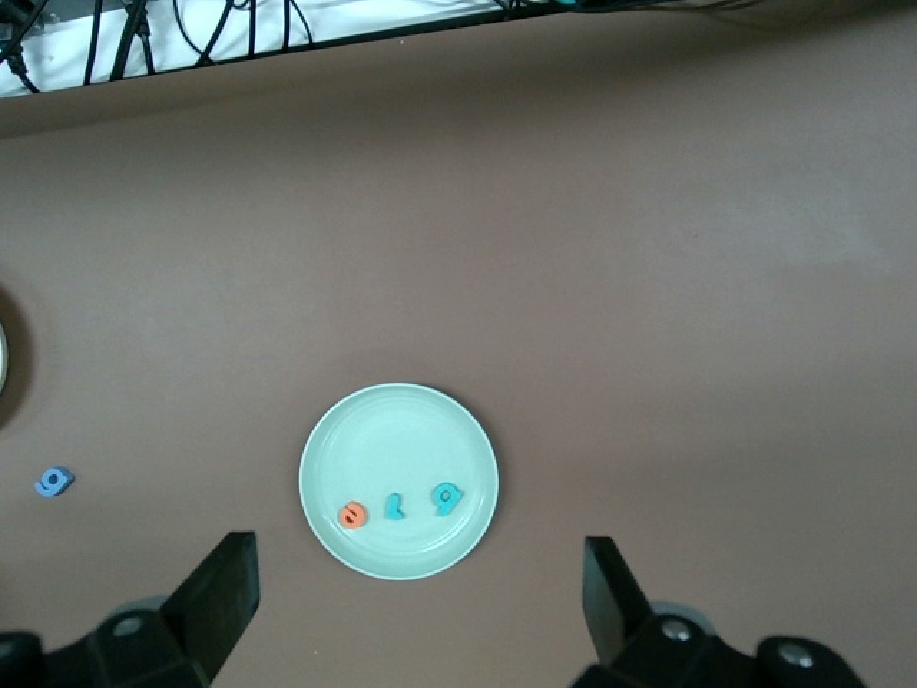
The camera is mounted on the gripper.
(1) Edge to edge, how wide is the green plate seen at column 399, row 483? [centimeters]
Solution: It's about 19.7 cm across.
